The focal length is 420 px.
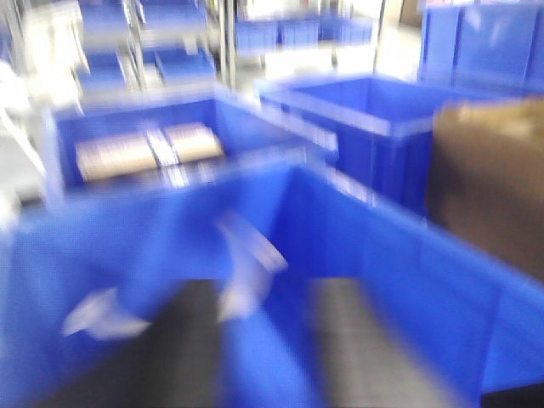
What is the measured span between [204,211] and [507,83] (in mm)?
780

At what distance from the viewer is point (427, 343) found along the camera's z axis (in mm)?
360

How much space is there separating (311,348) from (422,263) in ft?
0.57

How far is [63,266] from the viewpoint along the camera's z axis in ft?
1.38

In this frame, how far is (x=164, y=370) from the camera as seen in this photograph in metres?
0.08

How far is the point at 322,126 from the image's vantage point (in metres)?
0.74

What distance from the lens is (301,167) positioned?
0.50 m

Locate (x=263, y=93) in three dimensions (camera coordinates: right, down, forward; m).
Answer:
(0.004, -0.199, 0.914)

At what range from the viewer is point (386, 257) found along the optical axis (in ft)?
1.26

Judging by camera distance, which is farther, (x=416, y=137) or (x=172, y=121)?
(x=172, y=121)

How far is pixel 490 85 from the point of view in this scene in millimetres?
961

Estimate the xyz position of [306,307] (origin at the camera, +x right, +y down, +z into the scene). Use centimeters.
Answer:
(5.5, 15.0, 51.4)

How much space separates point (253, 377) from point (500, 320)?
0.23 m

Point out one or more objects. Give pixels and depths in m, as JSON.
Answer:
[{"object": "brown cardboard box", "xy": [493, 188], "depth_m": 0.513}]

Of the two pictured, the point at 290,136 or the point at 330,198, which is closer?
the point at 330,198

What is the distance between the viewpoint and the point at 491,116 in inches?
23.49

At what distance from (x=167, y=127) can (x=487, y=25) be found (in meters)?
0.73

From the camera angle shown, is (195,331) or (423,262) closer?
(195,331)
